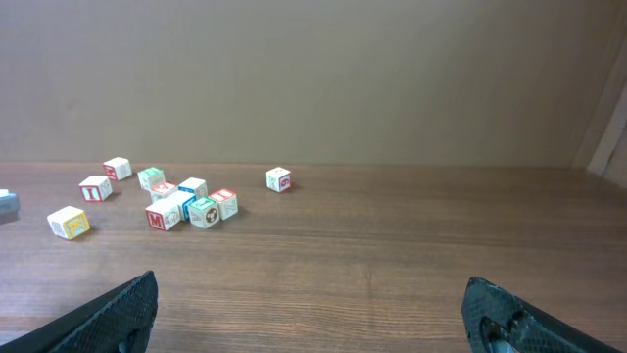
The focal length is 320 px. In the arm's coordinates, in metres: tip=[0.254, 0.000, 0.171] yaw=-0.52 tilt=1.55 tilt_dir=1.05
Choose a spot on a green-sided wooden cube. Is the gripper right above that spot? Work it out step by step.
Green-sided wooden cube: pixel (203, 207)
Spot straight below the gripper: below the image
Error right in the image ~ -0.144 m
Error up in the image ~ 0.297 m
Image right, in the arm's axes = (cos(yaw), sin(yaw)) = (cos(-0.52), sin(-0.52)) = (0.868, -0.497)
Image up, in the arm's axes = (-sin(yaw), cos(yaw)) = (0.497, 0.868)
Move = error right * image right + error up * image up = -0.144 * (0.868, -0.497) + 0.297 * (0.497, 0.868) = (0.023, 0.329) m
New position = tip + move = (0.254, 0.000) + (0.023, 0.329) = (0.277, 0.329) m
Length of the move = sqrt(0.023**2 + 0.329**2) = 0.330 m
Lined up (within 0.02 m)? 0.330 >= 0.02, so no
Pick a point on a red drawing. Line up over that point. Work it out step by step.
Red drawing: pixel (155, 219)
Spot straight below the gripper: below the image
Error right in the image ~ -0.209 m
Error up in the image ~ 0.288 m
Image right, in the arm's axes = (cos(yaw), sin(yaw)) = (cos(-0.52), sin(-0.52)) = (0.868, -0.497)
Image up, in the arm's axes = (-sin(yaw), cos(yaw)) = (0.497, 0.868)
Move = error right * image right + error up * image up = -0.209 * (0.868, -0.497) + 0.288 * (0.497, 0.868) = (-0.038, 0.354) m
New position = tip + move = (0.254, 0.000) + (-0.038, 0.354) = (0.216, 0.354) m
Length of the move = sqrt((-0.038)**2 + 0.354**2) = 0.356 m
Already lined up (within 0.02 m)? 0.356 >= 0.02, so no
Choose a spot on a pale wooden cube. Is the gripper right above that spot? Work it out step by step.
Pale wooden cube: pixel (69, 221)
Spot straight below the gripper: below the image
Error right in the image ~ -0.311 m
Error up in the image ~ 0.269 m
Image right, in the arm's axes = (cos(yaw), sin(yaw)) = (cos(-0.52), sin(-0.52)) = (0.868, -0.497)
Image up, in the arm's axes = (-sin(yaw), cos(yaw)) = (0.497, 0.868)
Move = error right * image right + error up * image up = -0.311 * (0.868, -0.497) + 0.269 * (0.497, 0.868) = (-0.136, 0.388) m
New position = tip + move = (0.254, 0.000) + (-0.136, 0.388) = (0.118, 0.388) m
Length of the move = sqrt((-0.136)**2 + 0.388**2) = 0.411 m
Lined up (within 0.02 m)? 0.411 >= 0.02, so no
